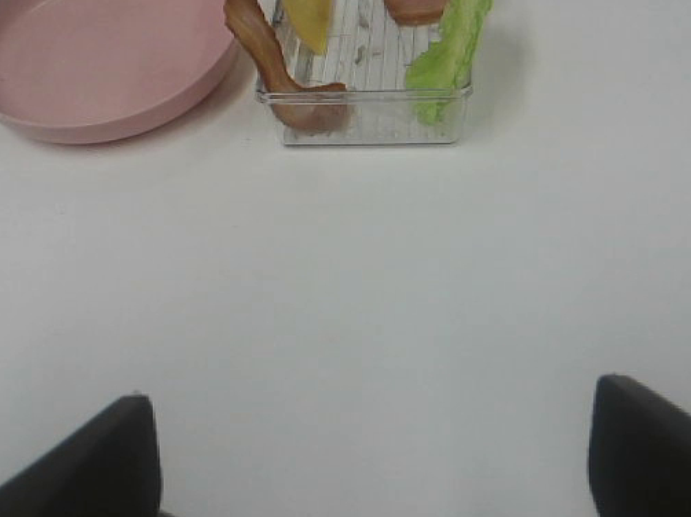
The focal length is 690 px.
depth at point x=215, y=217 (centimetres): 42
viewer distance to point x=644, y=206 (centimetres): 39
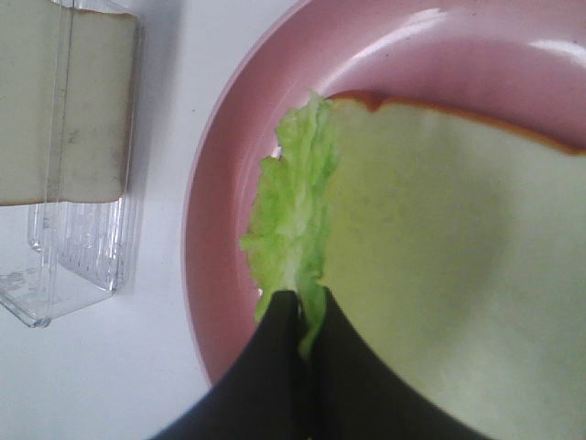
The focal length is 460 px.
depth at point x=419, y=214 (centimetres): 15
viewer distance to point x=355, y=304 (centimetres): 17
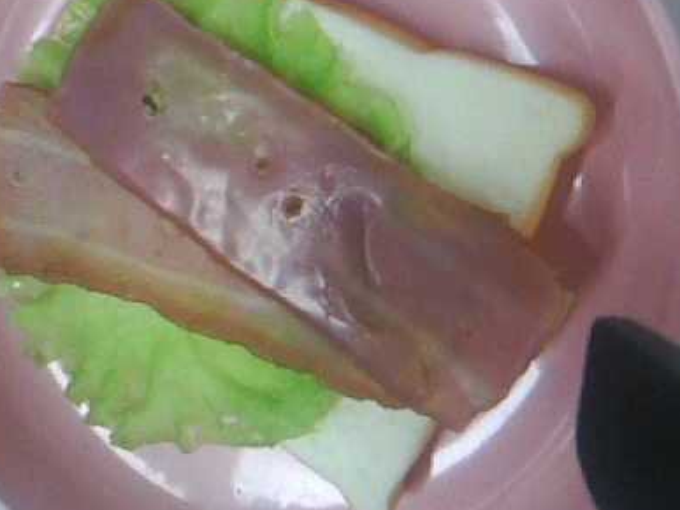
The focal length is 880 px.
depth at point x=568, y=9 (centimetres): 19
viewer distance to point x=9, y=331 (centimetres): 24
